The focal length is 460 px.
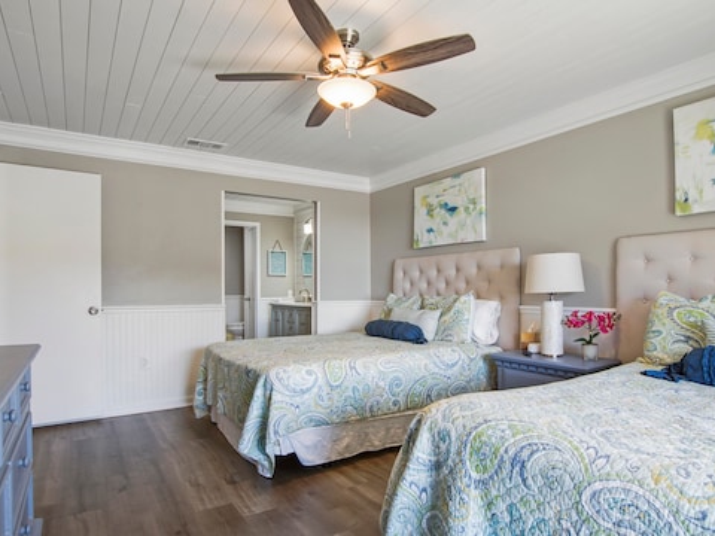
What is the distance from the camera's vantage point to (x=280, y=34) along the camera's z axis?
2.37 meters

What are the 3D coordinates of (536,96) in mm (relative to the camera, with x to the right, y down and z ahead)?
(1220, -1171, 3127)

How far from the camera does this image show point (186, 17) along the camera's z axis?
222cm

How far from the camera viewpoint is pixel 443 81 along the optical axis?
9.47 ft

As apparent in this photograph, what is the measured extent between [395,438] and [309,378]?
84 centimetres

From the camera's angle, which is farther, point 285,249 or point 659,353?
point 285,249

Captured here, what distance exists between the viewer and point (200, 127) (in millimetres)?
3742

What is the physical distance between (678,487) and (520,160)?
3069 mm

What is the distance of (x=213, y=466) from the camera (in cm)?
289

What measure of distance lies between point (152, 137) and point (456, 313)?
119 inches

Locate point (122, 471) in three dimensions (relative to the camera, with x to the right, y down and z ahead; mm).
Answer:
(-1454, 1259, 2845)

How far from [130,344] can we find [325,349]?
6.57 ft

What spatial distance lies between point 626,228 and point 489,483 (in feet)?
7.64

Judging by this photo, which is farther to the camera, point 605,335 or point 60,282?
point 60,282

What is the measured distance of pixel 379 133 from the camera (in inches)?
152

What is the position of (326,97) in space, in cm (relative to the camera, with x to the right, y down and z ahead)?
(-16, -91, 245)

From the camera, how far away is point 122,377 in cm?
413

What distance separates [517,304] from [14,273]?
13.0 feet

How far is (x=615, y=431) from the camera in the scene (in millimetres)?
1330

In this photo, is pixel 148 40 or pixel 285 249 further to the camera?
pixel 285 249

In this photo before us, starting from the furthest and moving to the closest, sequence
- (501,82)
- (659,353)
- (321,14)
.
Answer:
(501,82) → (659,353) → (321,14)

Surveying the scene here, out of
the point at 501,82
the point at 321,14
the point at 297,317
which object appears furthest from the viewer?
the point at 297,317

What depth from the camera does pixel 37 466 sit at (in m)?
2.90
